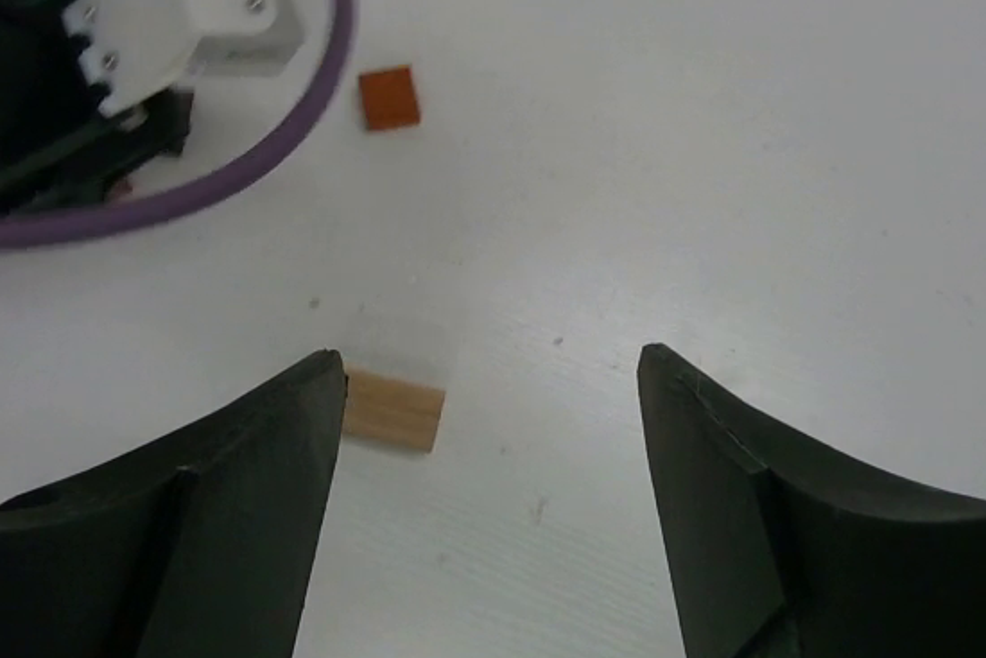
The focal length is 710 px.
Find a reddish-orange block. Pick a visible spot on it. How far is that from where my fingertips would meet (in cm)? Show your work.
Where the fingertips would meet: pixel (491, 362), depth ≈ 14.9 cm
Reddish-orange block: pixel (391, 104), depth ≈ 38.2 cm
Ahead = object depth − fingertip depth = 38.2 − 14.9 = 23.3 cm
Right of the fingertips ≈ -6.2 cm
Down from the fingertips ≈ -10.9 cm
Distance = √(ahead² + right² + down²) = √(23.3² + (-6.2)² + (-10.9)²) = 26.5 cm
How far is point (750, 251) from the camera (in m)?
0.397
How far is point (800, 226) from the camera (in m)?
0.404
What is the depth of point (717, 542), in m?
0.093
